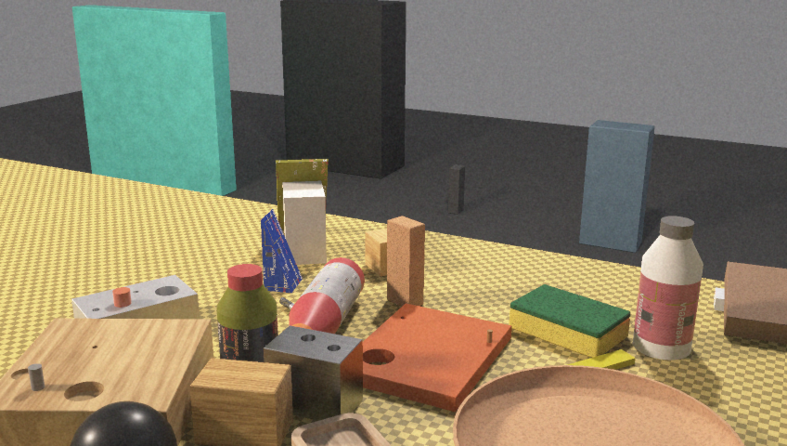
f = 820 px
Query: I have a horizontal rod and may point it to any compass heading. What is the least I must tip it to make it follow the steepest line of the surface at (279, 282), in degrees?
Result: 90
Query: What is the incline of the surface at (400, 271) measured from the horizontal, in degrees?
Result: 90
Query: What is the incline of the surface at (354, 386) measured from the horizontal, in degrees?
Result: 90
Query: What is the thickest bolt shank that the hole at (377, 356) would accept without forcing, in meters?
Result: 0.03
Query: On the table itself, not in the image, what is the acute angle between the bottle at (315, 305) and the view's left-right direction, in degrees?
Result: 78
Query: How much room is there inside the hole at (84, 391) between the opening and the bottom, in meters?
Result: 0.01
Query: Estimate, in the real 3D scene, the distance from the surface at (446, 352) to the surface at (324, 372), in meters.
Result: 0.15
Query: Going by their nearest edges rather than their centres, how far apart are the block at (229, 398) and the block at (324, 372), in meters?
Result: 0.01
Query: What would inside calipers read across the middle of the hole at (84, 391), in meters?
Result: 0.03
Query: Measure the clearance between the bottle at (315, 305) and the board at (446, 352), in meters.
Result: 0.03
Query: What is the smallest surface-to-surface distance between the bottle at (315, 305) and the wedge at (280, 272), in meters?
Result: 0.04
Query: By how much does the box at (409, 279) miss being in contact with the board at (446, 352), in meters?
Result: 0.01
